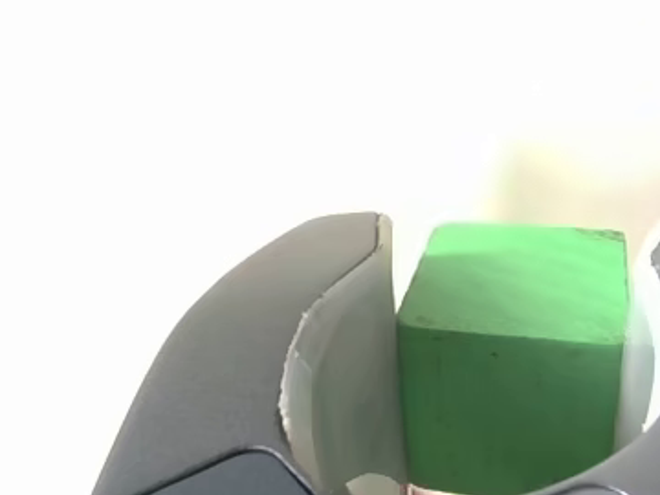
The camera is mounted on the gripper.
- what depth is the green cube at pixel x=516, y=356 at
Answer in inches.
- 4.1 inches
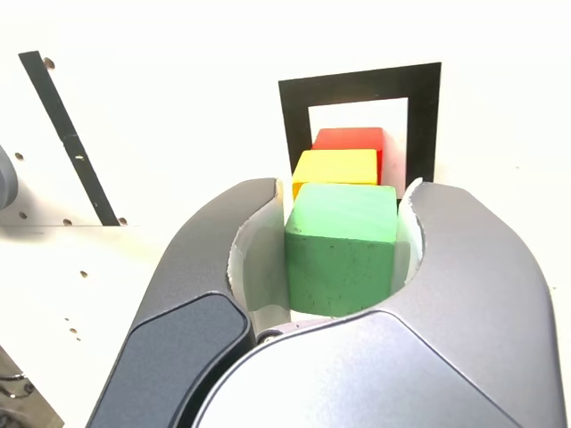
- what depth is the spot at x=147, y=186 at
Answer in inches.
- 11.5 inches
